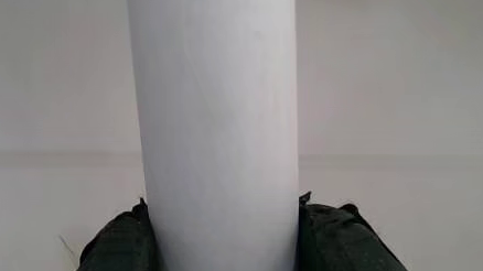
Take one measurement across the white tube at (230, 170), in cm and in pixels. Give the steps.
Real size ≈ 3.0 cm
Opposite edges: (145, 173), (296, 169)
Apparent size = sqrt((296 - 145)^2 + (173 - 169)^2) = 151 px
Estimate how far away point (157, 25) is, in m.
0.08
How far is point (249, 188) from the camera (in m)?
0.08
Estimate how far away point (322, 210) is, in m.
0.09
